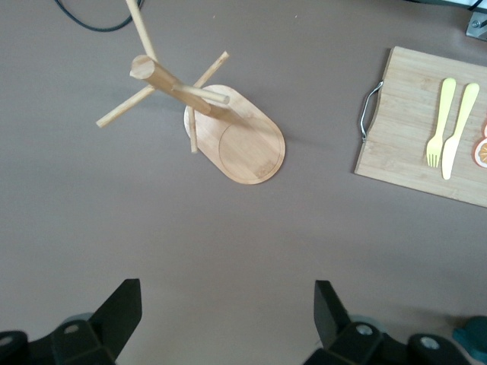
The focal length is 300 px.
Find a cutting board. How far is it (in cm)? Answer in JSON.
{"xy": [393, 153], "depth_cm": 54.8}
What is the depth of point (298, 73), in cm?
56.2
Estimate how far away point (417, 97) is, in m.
0.534
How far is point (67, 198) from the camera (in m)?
0.625
